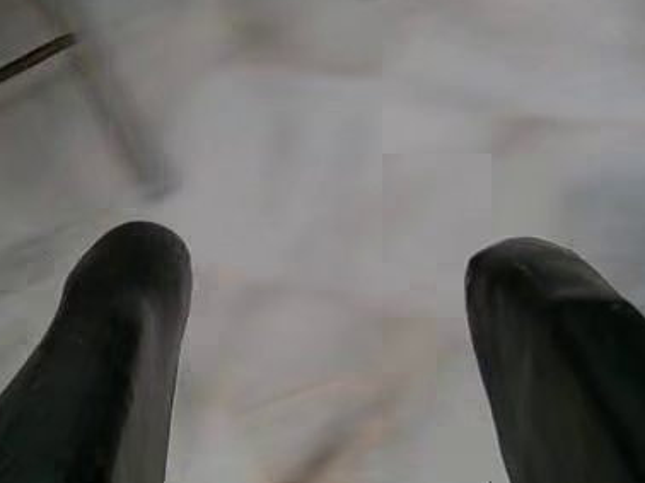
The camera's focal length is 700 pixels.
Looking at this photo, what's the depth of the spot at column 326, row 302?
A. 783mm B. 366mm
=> A
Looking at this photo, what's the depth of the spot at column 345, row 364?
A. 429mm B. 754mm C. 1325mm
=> B
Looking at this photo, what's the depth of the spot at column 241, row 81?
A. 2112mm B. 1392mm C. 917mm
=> C
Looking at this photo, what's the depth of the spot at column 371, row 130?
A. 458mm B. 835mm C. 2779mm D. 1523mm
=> B
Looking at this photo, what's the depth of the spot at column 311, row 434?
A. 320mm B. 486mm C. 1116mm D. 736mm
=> D
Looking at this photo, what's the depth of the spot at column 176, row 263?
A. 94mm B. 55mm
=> A
